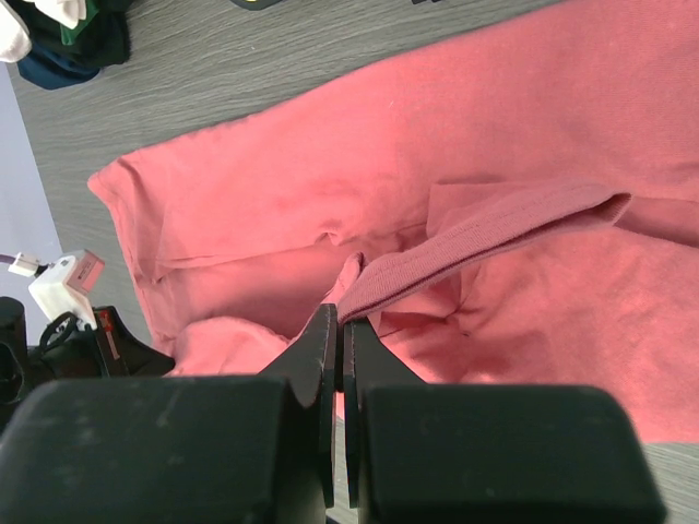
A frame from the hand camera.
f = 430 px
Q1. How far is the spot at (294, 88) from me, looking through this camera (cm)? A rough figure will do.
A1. 30 cm

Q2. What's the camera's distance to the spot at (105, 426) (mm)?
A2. 31 mm

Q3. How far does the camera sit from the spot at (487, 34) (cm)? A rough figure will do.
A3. 21 cm

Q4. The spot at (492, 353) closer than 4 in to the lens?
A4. no

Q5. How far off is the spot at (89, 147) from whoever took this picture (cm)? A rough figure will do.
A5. 52 cm

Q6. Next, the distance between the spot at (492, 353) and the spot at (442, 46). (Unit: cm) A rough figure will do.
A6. 17 cm

